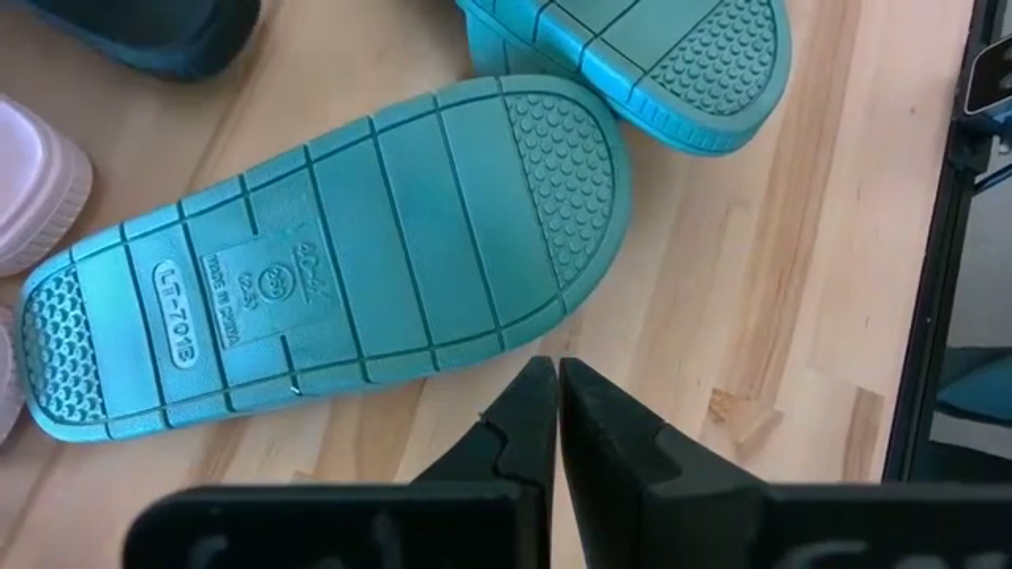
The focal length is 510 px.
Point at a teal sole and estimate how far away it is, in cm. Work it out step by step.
Position in the image: (391, 253)
Edges: (19, 372), (628, 169)
Apparent size = sqrt((628 - 19)**2 + (372 - 169)**2) = 642 px
True size ~ 23.7 cm
Distance = focal length * true size / apparent size = 510 * 23.7 / 642 = 18.8 cm
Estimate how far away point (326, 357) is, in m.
0.179
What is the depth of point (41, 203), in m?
0.212
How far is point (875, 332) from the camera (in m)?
0.271
